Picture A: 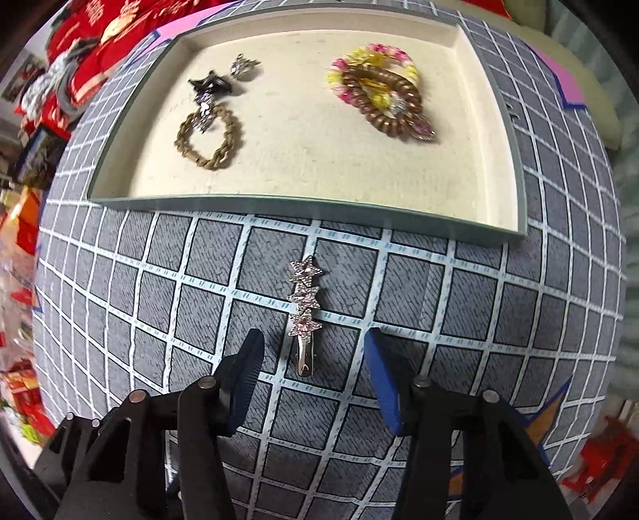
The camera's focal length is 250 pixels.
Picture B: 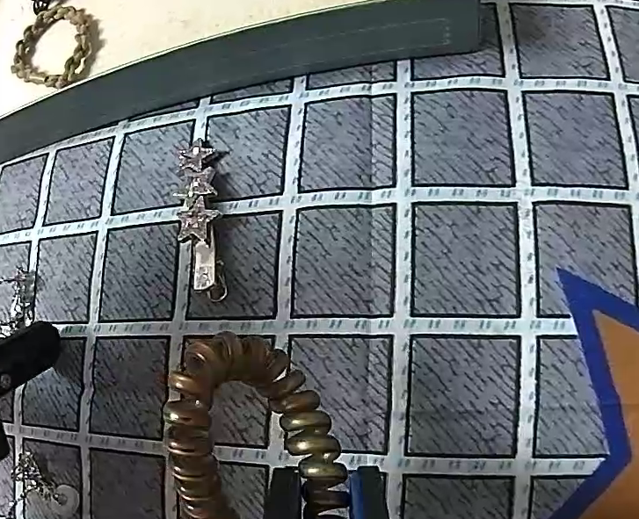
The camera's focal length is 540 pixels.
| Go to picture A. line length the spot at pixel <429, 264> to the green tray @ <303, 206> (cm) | 7.4 |
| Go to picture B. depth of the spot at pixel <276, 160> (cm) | 19.2 |
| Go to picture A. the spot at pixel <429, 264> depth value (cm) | 12.4 |
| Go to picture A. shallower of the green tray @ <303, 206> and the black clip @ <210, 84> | green tray |
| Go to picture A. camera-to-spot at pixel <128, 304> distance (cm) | 14.8 |
